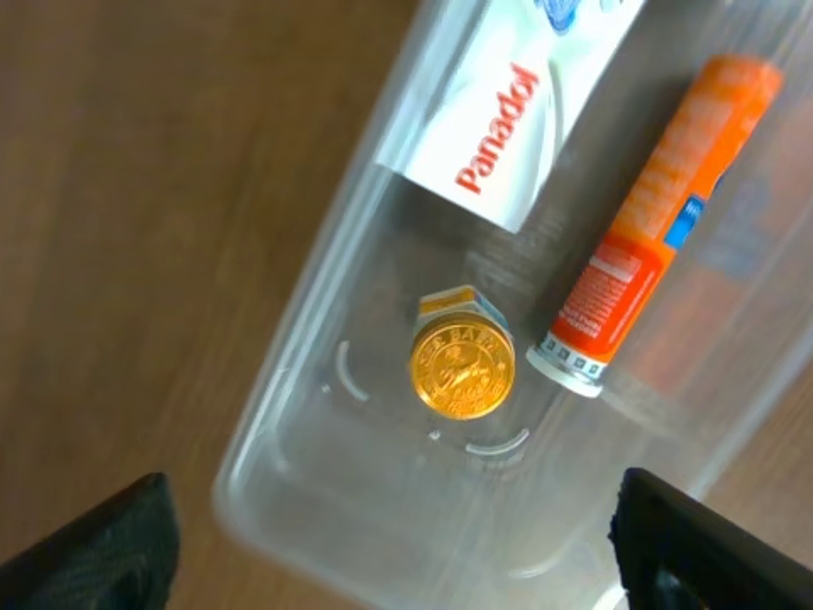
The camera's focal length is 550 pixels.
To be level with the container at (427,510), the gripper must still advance 138 millimetres.
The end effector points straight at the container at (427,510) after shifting 14 millimetres right and 148 millimetres down.
